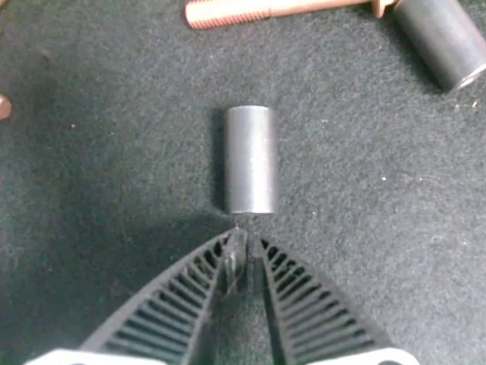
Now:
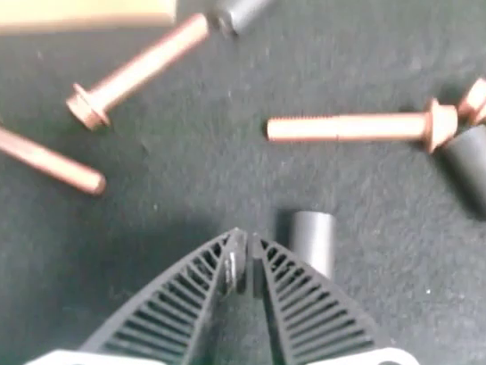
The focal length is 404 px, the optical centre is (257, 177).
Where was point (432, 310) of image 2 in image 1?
[388, 197]
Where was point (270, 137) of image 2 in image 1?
[192, 23]
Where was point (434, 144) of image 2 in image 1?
[383, 4]
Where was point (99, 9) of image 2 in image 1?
out of view
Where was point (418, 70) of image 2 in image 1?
out of view
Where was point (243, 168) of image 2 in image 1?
[166, 67]
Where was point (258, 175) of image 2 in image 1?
[184, 73]
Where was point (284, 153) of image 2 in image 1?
[211, 43]
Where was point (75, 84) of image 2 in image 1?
out of view
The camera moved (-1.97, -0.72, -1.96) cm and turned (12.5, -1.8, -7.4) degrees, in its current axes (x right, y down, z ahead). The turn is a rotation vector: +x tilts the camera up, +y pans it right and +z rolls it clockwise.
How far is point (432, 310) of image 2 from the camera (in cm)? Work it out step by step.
Same point in image 1: (388, 197)
Lens distortion: small
Corrected for the turn = (388, 197) rotated by (-12.5, 1.8, 7.4) degrees = (398, 307)
Disparity in x = 398 − 432 = -34 px
Pixels from centre = 398 − 257 = 141 px
Depth = (focal length × move right − pixels from centre × move ahead) / disparity = (404 × (-1.97) − 141 × (-1.96)) / (-34) = (-795.88 − (-276.36)) / (-34) = -519.52 / (-34) = 15.3 cm
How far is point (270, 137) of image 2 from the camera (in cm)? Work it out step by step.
Same point in image 1: (192, 23)
Lens distortion: small
Corrected for the turn = (192, 23) rotated by (-12.5, 1.8, 7.4) degrees = (222, 112)
Disparity in x = 222 − 270 = -48 px
Pixels from centre = 222 − 257 = -35 px
Depth = (focal length × move right − pixels from centre × move ahead) / disparity = (404 × (-1.97) − (-35) × (-1.96)) / (-48) = (-795.88 − 68.6) / (-48) = -864.48 / (-48) = 18.0 cm
